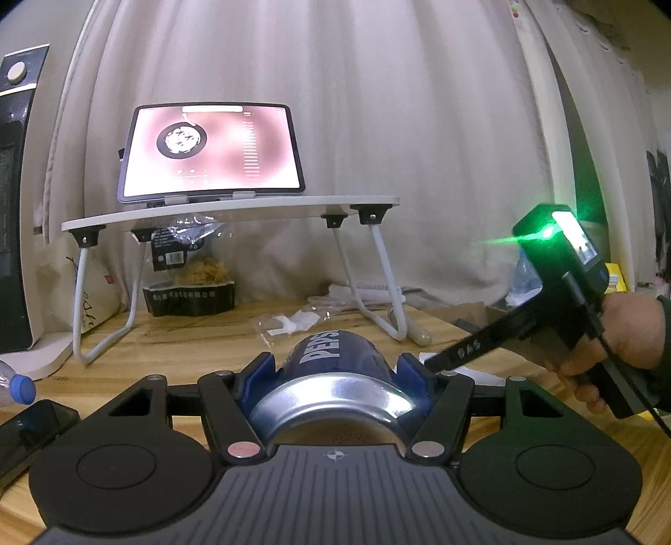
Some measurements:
whether the surface at [267, 343] is farther from the viewer than the surface at [223, 264]
Return a boolean. false
depth of the surface at [153, 383]
Give it in centimeters. No need to be exact. 8
Camera-to-surface at [500, 239] range in centimeters? No need to be exact. 82
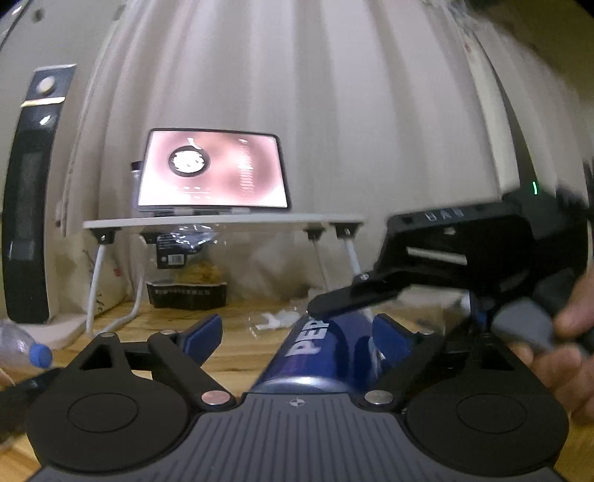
whether the surface at [453, 239] is farther from the viewer than the surface at [183, 361]
Return a boolean. true
depth of the surface at [294, 256]
Give it in centimeters. No need to be exact. 78
Camera-to-surface at [262, 25] range in centimeters? No need to be exact. 71
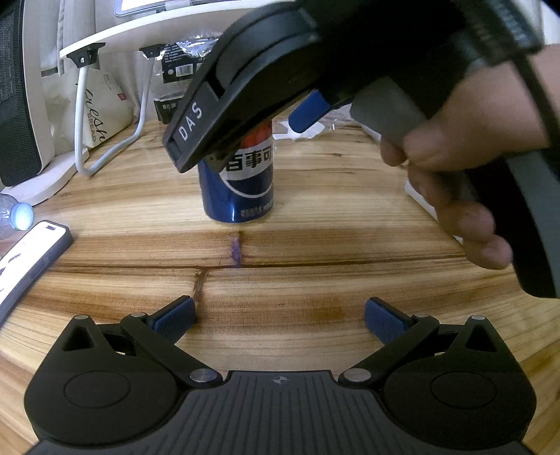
depth of the surface at [177, 274]
Give it in centimeters. No need to be exact. 18
Camera-to-surface at [426, 249] range in centimeters? No need to be exact. 20
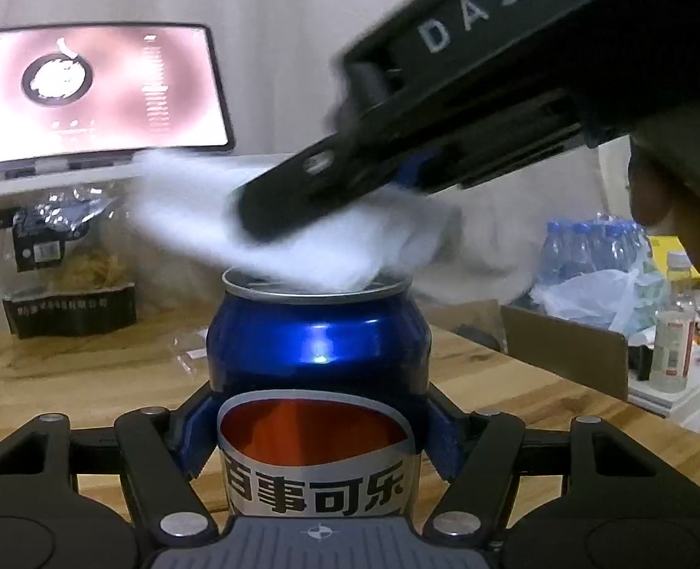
depth of the surface at [1, 344]
Give it in centimeters. No need to be exact. 55
Camera-to-surface at [256, 4] range in centimeters? No need to be exact. 66
